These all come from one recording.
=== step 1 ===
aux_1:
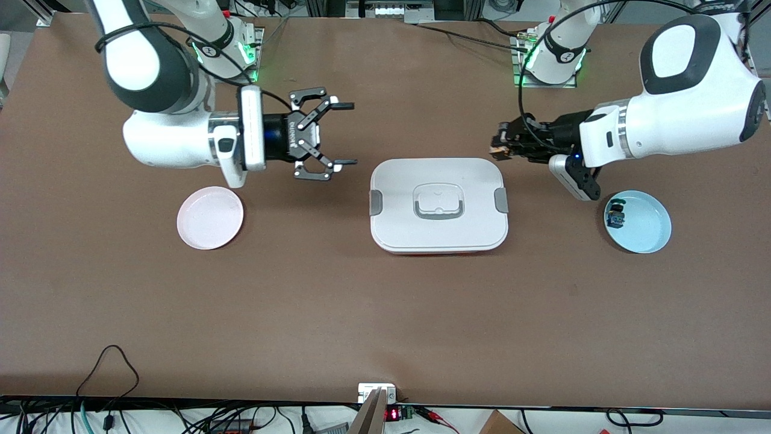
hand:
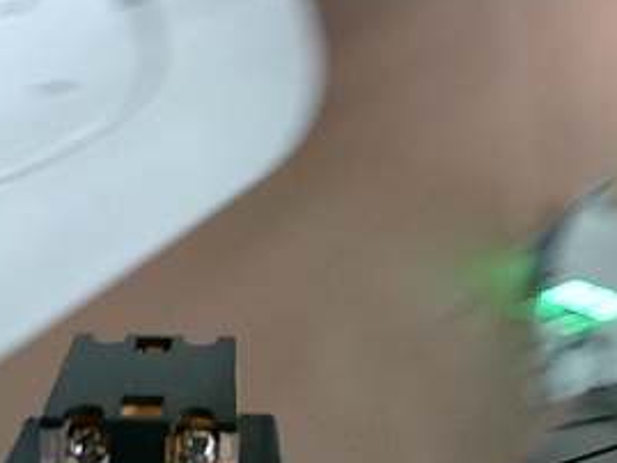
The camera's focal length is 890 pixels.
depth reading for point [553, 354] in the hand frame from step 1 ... 1082 millimeters.
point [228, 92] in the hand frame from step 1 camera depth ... 451 millimeters.
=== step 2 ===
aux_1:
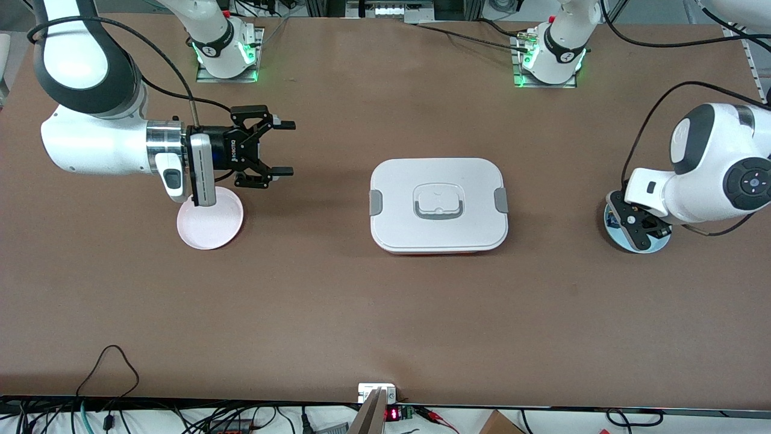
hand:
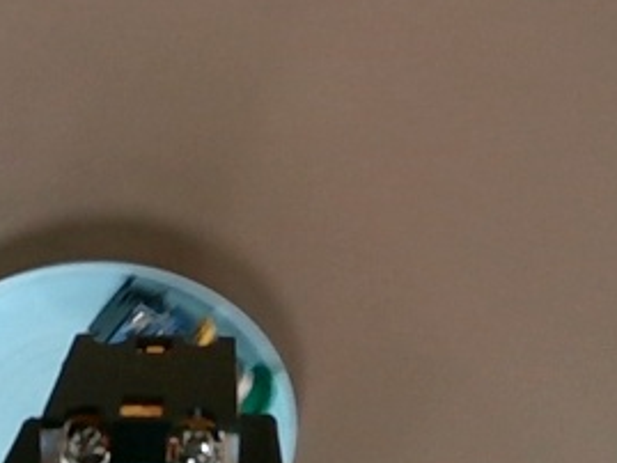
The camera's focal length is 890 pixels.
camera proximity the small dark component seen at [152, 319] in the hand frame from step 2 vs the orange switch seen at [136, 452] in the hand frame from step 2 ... The orange switch.
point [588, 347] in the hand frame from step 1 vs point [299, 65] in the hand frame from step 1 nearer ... Point [299, 65] in the hand frame from step 1.
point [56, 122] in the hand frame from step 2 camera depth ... 342 millimeters.
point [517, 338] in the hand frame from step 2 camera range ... 443 millimeters.
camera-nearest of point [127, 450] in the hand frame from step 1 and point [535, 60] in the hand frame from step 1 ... Point [127, 450] in the hand frame from step 1.
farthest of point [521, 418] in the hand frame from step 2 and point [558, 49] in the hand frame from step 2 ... Point [521, 418] in the hand frame from step 2.
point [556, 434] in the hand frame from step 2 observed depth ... 475 millimeters.
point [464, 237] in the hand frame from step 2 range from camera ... 412 millimeters.
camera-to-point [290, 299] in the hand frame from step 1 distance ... 747 millimeters.
